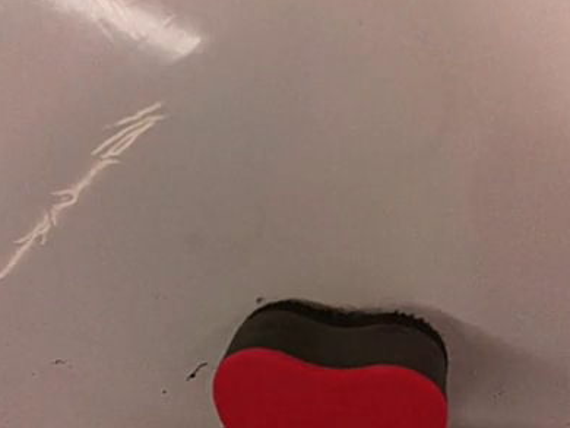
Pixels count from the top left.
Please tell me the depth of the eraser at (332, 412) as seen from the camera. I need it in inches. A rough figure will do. 3 in
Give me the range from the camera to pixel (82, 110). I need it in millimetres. 78 mm
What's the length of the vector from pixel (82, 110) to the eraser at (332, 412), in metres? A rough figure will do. 0.06 m
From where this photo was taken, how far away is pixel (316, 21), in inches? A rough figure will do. 3 in
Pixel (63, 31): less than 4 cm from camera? nope
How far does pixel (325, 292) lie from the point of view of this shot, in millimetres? 90 mm
